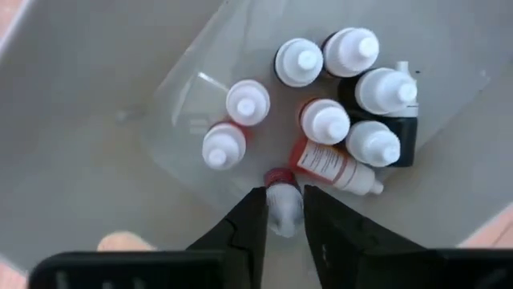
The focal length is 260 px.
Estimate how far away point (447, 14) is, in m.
0.121
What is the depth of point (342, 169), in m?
0.118
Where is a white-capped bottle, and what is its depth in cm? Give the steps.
Location: (248, 99)
Edge pixels: (248, 79), (248, 125)
Apparent size = 125 - 79 = 46 px
True size ~ 1.8 cm
Depth = focal length * true size / apparent size = 260 * 1.8 / 46 = 10.2 cm
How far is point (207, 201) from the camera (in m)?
0.149
